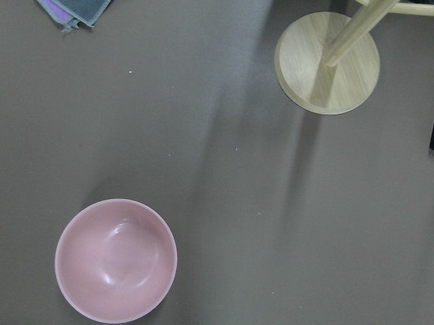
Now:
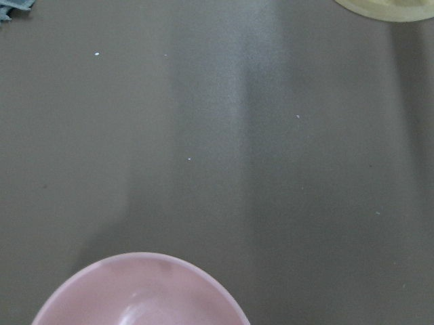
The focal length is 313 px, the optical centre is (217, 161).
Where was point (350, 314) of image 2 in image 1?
[228, 258]
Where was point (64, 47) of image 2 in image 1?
[110, 60]
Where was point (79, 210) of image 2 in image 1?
[98, 165]
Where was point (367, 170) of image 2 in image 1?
[262, 189]
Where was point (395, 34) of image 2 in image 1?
[306, 117]
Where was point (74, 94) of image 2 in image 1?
[110, 94]
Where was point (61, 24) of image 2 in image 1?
[111, 43]
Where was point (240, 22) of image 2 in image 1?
[222, 80]
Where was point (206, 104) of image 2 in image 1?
[188, 125]
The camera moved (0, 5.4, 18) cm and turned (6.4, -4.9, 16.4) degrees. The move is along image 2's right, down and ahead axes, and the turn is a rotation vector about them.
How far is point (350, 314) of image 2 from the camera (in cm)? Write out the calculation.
In image 1: (228, 258)
Lens distortion: small
Without the rotation = (228, 258) rotated by (-6.4, 4.9, -16.4) degrees = (289, 287)
Shift in x = 289 - 350 = -61 px
Pixels from centre = 289 - 217 = 72 px
Depth = (focal length · move right - pixels from centre · move ahead) / shift = (313 · 0 - 72 · 18) / (-61) = (0 - 1296) / (-61) = -1296 / (-61) = 21.2 cm
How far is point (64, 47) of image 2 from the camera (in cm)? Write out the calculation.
In image 1: (110, 60)
Lens distortion: small
Without the rotation = (110, 60) rotated by (-6.4, 4.9, -16.4) degrees = (123, 128)
Shift in y = 128 - 47 = 81 px
Pixels from centre = 128 - 161 = -33 px
Depth = (focal length · move down - pixels from centre · move ahead) / shift = (313 · 5.4 - (-33) · 18) / 81 = (1690.2 - (-594)) / 81 = 2284.2 / 81 = 28.2 cm
